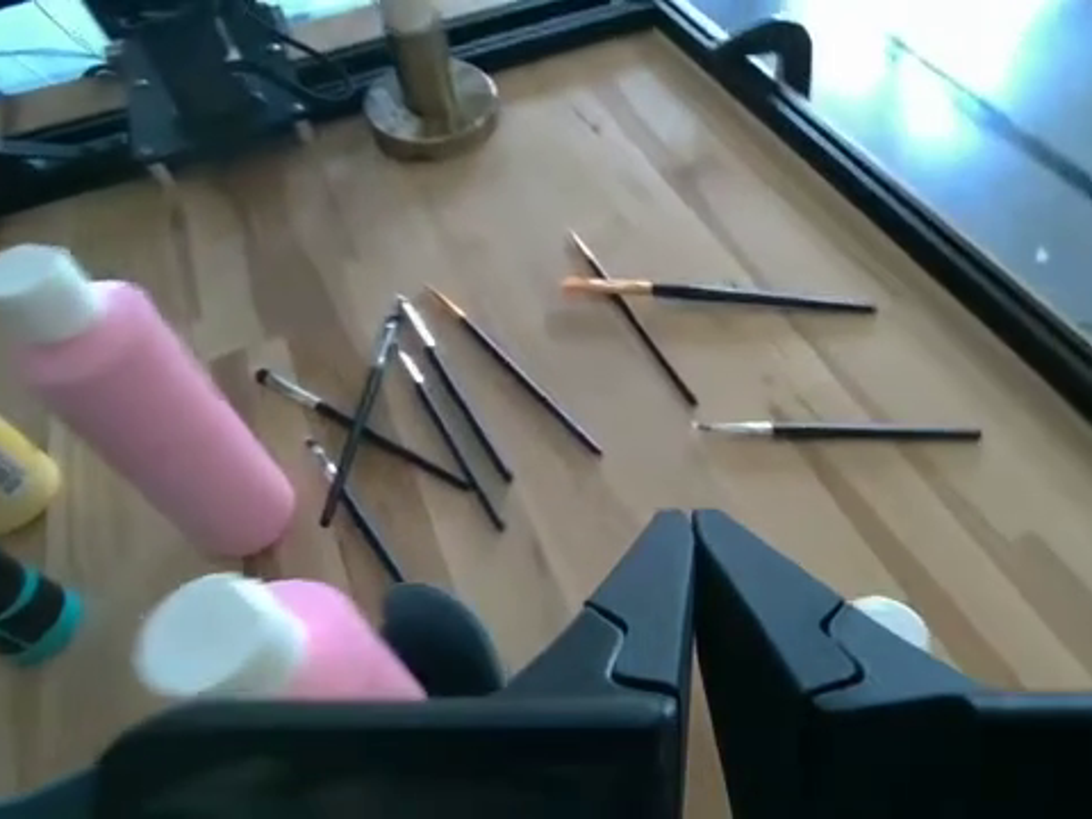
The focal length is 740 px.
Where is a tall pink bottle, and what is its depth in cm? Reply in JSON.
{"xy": [108, 365], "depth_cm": 24.8}
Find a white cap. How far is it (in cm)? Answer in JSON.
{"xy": [32, 283], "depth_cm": 23.1}
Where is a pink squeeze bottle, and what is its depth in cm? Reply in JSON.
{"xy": [249, 638], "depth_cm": 15.2}
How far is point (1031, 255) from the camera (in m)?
1.650
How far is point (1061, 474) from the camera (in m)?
0.355
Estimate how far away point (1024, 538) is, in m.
0.336
